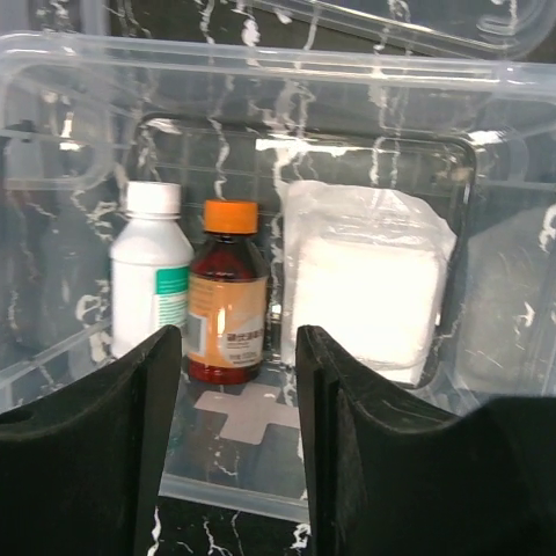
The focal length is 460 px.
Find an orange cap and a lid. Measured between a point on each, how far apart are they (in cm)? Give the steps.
Orange cap: pixel (227, 217), depth ~ 23.7 cm
Lid: pixel (147, 197), depth ~ 24.2 cm
Difference across the image ~ 4.4 cm
Depth difference = 24.2 - 23.7 = 0.5 cm
Distance = sqrt(difference across the image**2 + depth difference**2) = sqrt(4.4**2 + 0.5**2) = 4.4 cm
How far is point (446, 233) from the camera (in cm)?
25.2
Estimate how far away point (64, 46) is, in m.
0.15
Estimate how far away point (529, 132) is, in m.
0.17
